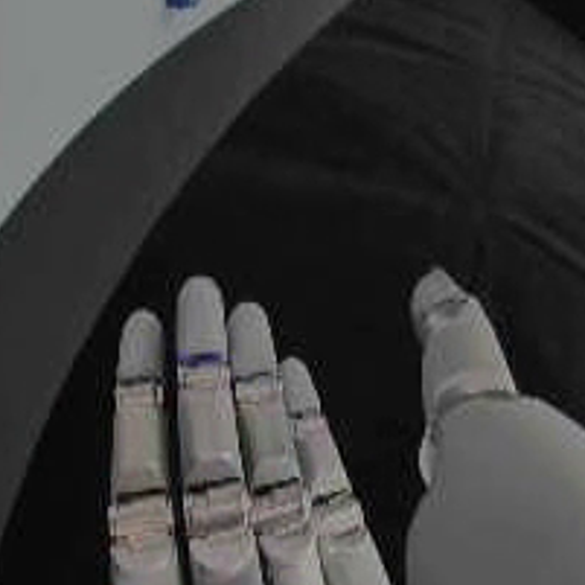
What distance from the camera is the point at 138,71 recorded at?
26.6 centimetres

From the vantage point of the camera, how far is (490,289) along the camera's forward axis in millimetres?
370

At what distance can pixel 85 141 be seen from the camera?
0.795 feet

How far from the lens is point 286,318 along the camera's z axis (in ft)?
1.041

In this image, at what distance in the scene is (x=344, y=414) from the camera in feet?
0.934
